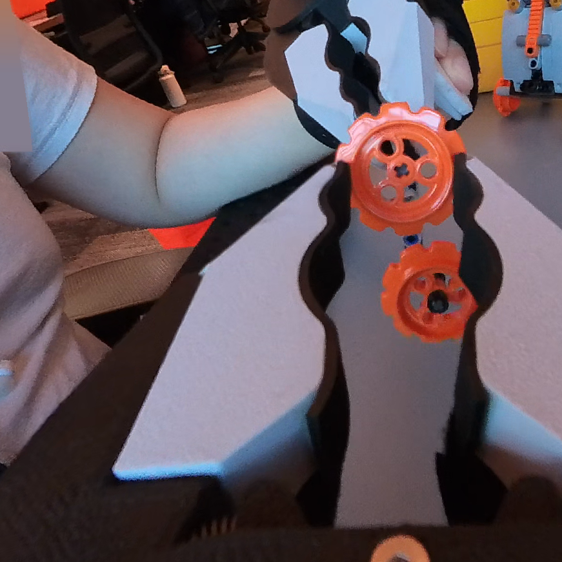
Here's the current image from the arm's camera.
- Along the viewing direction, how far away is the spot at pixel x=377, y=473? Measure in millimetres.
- 235 mm.
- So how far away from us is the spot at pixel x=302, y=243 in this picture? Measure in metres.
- 0.103 m.
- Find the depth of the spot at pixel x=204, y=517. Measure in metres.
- 0.069 m.
